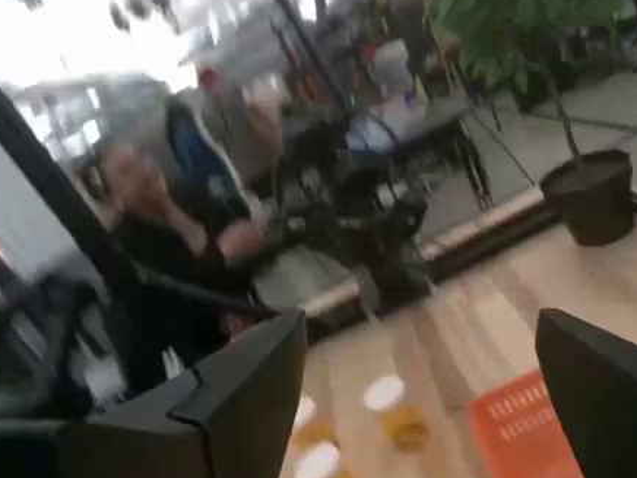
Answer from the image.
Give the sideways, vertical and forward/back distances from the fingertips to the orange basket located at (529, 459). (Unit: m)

right by 0.120; down by 0.260; forward by 0.220

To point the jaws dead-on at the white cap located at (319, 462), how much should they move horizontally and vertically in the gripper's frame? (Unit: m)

left by 0.065; down by 0.287

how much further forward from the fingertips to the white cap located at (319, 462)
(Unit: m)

0.243

